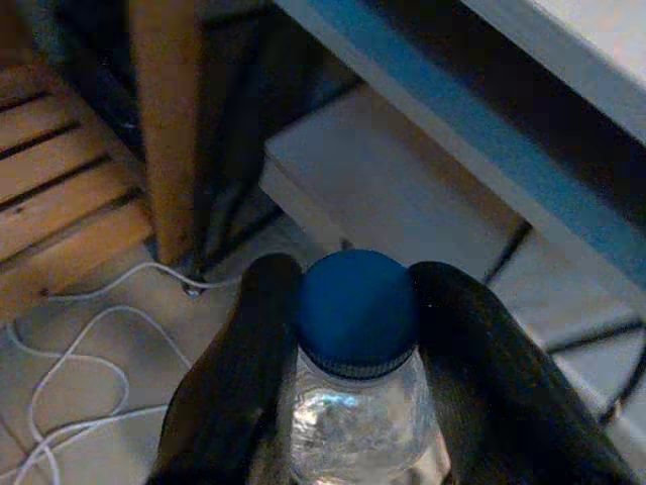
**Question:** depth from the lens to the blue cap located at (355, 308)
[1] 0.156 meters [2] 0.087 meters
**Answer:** 2

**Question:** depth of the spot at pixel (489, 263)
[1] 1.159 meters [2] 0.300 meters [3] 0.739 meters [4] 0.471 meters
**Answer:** 4

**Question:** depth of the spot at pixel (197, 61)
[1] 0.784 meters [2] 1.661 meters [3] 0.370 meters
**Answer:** 3

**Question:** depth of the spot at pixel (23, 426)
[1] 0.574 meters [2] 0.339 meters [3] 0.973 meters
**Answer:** 1

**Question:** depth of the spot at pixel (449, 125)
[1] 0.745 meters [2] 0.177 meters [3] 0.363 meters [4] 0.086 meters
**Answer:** 2

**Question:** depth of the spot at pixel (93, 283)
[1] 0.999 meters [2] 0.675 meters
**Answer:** 2

